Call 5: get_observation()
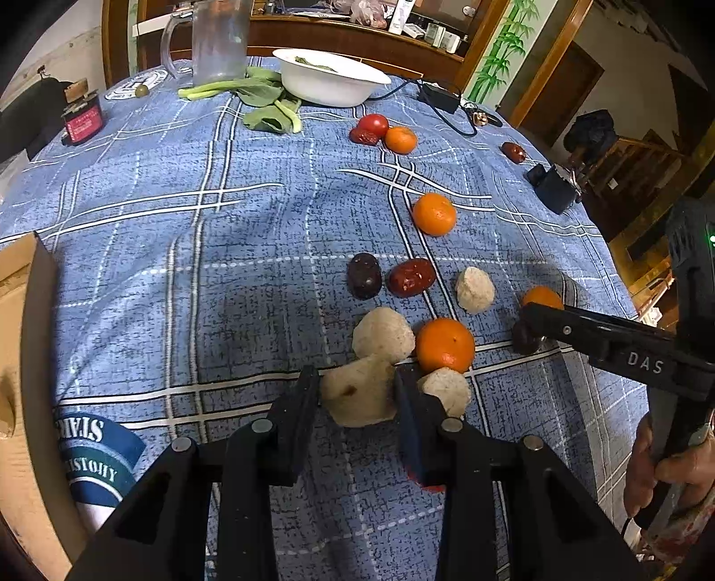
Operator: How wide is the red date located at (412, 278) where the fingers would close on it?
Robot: Roughly 0.8 inches.
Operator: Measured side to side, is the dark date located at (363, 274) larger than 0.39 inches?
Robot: Yes
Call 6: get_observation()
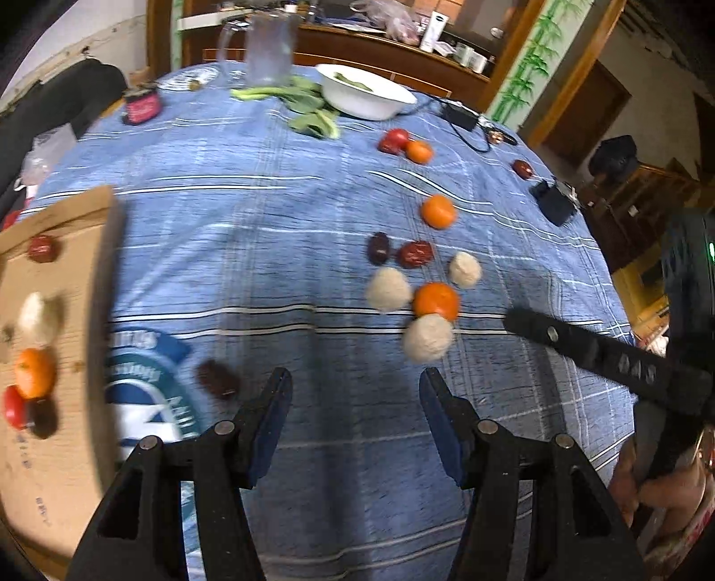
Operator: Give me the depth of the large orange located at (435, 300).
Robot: Maybe 7.1 inches.
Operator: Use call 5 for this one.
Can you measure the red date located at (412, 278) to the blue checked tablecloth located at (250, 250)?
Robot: I get 3.8 inches.
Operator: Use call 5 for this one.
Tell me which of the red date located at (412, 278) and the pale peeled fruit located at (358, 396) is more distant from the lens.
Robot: I think the red date.
